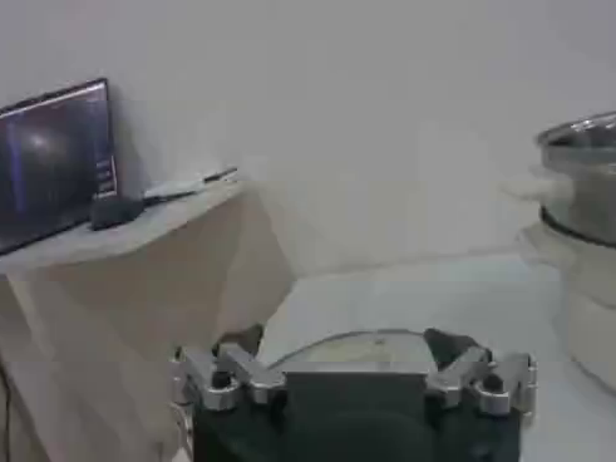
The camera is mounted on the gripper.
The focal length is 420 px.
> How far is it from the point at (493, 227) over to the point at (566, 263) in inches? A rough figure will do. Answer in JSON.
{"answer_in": 15}
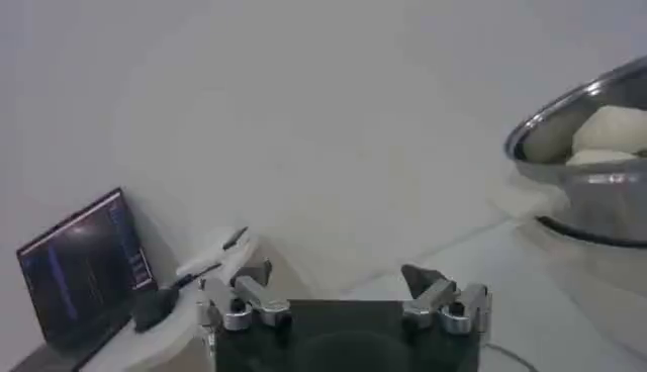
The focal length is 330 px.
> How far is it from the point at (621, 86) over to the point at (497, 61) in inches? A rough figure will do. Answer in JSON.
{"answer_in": 8}
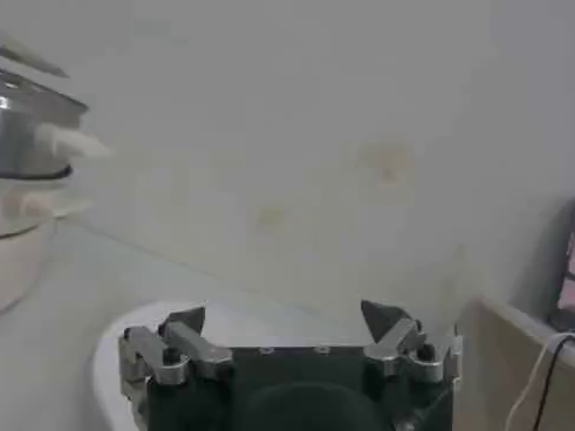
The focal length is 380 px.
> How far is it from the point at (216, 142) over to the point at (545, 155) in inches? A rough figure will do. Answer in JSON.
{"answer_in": 24}
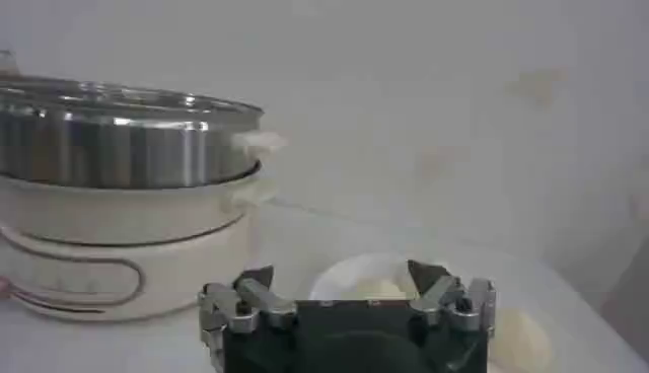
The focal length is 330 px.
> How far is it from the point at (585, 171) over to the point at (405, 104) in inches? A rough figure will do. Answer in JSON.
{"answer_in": 15}
